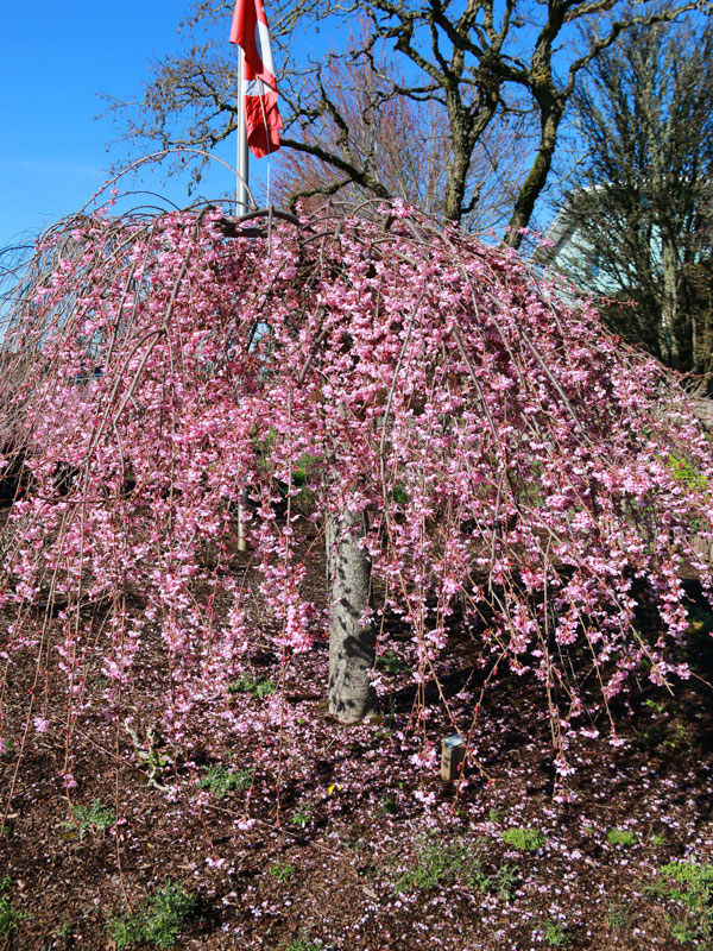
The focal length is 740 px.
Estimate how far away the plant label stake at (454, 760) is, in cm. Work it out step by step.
Opposite edges: (454, 734), (451, 780)
True size ~ 20.8 cm
Apparent size = sqrt((454 - 451)**2 + (780 - 734)**2) = 46 px
Depth = focal length * true size / apparent size = 740 * 20.8 / 46 = 334.6 cm
